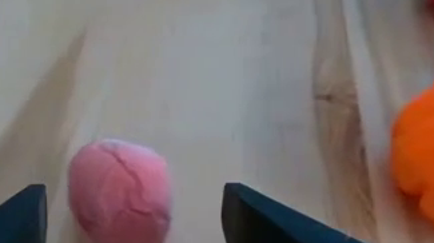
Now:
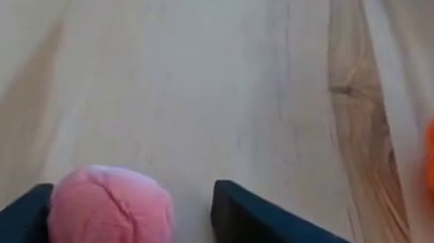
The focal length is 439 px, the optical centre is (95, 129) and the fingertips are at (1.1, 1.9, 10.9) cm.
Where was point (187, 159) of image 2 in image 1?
[190, 147]
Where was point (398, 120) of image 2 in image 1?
[370, 123]
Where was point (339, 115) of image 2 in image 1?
[320, 117]
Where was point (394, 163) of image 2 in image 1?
[365, 157]
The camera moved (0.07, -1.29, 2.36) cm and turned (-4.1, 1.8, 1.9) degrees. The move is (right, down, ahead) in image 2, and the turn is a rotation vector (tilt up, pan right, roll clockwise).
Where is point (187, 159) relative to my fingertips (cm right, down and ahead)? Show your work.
In image 1: (190, 147)
Lens distortion: small
Without the rotation = (190, 147) rotated by (4.1, -1.8, -1.9) degrees = (176, 113)
Disparity in y = 113 − 159 = -46 px
Pixels from centre = 113 − 129 = -16 px
Depth = (focal length × move down − pixels from centre × move ahead) / disparity = (439 × (-1.29) − (-16) × 2.36) / (-46) = (-566.31 − (-37.76)) / (-46) = -528.55 / (-46) = 11.5 cm
Right of the camera = (x − centre x) × depth / focal length = (187 − 95) × 11.5 / 439 = 2.4 cm
Down from the camera = (y − centre y) × depth / focal length = (159 − 129) × 11.5 / 439 = 0.8 cm
Offset = (right, down, depth) − fingertips = (2.4, 0.8, 11.5) − (1.1, 1.9, 10.9) = (1.3, -1.1, 0.6) cm
Between the fingers? maybe
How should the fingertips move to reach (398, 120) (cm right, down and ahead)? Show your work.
In image 1: (370, 123)
Lens distortion: small
Without the rotation = (370, 123) rotated by (4.1, -1.8, -1.9) degrees = (351, 83)
Disparity in x = 351 − 398 = -47 px
Pixels from centre = 351 − 95 = 256 px
Depth = (focal length × move right − pixels from centre × move ahead) / disparity = (439 × 0.07 − 256 × 2.36) / (-47) = (30.73 − 604.16) / (-47) = -573.43 / (-47) = 12.2 cm
Right of the camera = (x − centre x) × depth / focal length = (398 − 95) × 12.2 / 439 = 8.4 cm
Down from the camera = (y − centre y) × depth / focal length = (120 − 129) × 12.2 / 439 = -0.3 cm
Offset = (right, down, depth) − fingertips = (8.4, -0.3, 12.2) − (1.1, 1.9, 10.9) = (7.3, -2.2, 1.3) cm
Between the fingers? no
